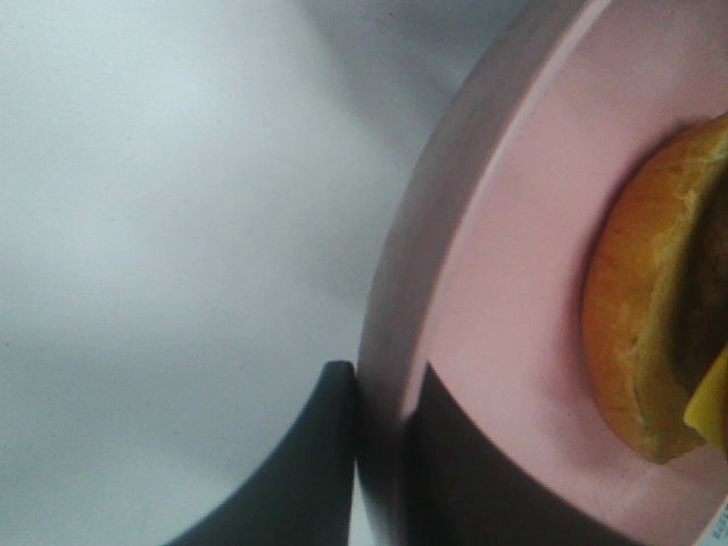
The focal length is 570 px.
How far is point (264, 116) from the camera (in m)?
0.22
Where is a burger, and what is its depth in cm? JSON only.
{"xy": [637, 306], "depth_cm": 13.8}
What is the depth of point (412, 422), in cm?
9.3
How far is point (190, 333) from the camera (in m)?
0.23
